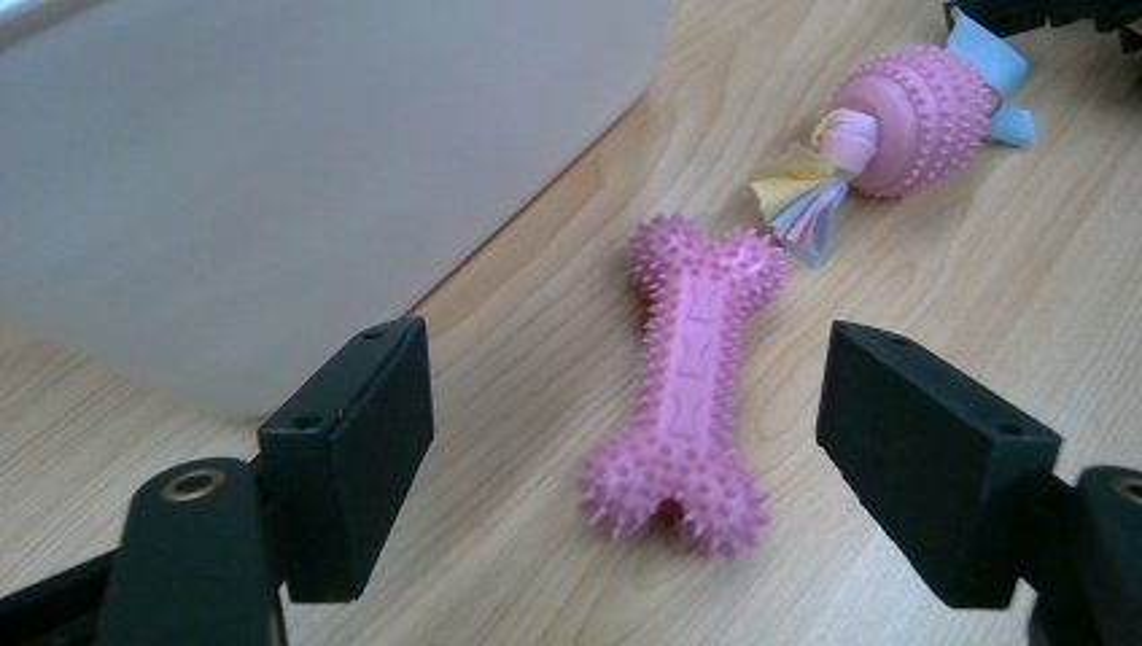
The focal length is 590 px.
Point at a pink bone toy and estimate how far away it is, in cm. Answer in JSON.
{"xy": [669, 469], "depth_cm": 17.3}
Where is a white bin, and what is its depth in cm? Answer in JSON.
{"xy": [270, 154], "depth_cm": 12.5}
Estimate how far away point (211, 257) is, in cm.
13.1
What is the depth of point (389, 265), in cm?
18.9
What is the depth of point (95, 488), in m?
0.195
